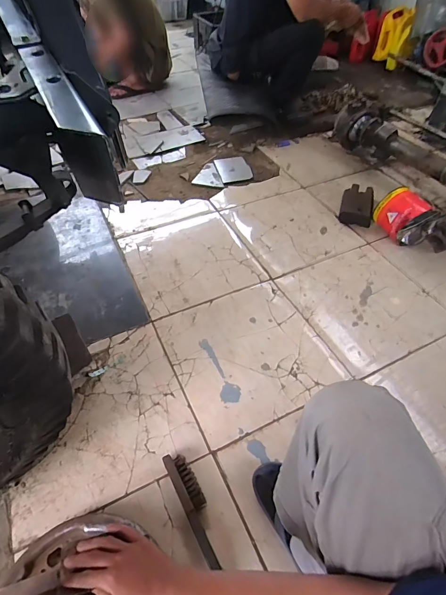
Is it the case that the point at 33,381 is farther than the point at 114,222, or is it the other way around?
the point at 114,222

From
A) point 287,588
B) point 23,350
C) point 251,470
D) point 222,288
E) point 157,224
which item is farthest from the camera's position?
point 157,224

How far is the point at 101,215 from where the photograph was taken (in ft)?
4.392

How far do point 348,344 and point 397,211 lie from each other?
52.8 cm

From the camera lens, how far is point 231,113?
5.531ft

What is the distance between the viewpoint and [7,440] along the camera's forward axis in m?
0.555

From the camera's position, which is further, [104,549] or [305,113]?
[305,113]

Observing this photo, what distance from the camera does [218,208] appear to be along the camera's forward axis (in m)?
1.384

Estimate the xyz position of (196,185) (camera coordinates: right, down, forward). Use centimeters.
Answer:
(-11.5, -48.2, 150.3)

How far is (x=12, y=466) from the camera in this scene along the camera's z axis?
62.1cm

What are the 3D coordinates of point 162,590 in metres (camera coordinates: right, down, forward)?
(-0.076, 0.369, 0.438)

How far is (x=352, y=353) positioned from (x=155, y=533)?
24.87 inches

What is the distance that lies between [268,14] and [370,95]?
0.803 metres

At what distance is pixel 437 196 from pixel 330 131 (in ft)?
1.920

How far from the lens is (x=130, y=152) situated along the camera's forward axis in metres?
1.663

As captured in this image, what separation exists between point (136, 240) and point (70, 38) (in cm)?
68.7

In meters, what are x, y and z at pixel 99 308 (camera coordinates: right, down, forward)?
(-0.373, 0.032, 1.052)

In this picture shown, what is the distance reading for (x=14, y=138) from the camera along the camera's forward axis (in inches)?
23.05

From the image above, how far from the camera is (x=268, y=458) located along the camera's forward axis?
759mm

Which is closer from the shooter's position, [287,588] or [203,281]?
[287,588]

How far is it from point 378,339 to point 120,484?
29.26 inches

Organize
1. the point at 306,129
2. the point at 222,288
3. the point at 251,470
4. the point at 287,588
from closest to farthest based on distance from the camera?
the point at 287,588 < the point at 251,470 < the point at 222,288 < the point at 306,129

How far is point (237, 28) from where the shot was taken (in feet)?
5.018
